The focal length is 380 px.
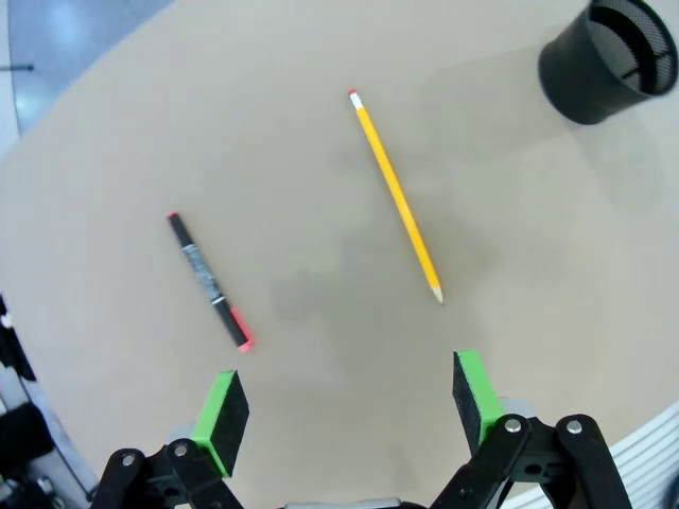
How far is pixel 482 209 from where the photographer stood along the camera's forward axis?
0.292m

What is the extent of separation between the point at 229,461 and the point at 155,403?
297mm

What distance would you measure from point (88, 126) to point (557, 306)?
484 mm

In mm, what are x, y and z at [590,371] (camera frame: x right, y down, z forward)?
(230, 103, 295)

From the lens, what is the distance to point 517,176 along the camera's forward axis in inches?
11.23

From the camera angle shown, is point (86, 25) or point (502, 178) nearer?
point (502, 178)

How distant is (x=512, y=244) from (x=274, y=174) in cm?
20.3

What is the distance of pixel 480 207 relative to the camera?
0.292m

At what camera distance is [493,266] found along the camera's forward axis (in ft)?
0.971

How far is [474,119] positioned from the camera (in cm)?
28.4

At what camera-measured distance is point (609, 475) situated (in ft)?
0.218

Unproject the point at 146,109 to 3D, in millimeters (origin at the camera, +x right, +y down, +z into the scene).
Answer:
(-185, -144, 314)

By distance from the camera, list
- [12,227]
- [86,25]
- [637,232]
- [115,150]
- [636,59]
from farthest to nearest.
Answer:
[86,25] → [12,227] → [115,150] → [637,232] → [636,59]

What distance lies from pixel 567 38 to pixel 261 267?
11.92 inches

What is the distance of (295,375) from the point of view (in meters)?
0.325

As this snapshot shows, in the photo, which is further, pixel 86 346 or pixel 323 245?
pixel 86 346

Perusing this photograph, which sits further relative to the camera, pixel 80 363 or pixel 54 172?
pixel 80 363

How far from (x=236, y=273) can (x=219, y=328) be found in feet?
0.176

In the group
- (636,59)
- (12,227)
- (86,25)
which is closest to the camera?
(636,59)

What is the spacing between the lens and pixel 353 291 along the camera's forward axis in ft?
1.020

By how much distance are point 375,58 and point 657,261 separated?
1.039 ft

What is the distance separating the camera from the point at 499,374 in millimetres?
306

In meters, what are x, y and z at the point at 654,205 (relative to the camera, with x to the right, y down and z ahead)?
(0.289, -0.052, 0.270)
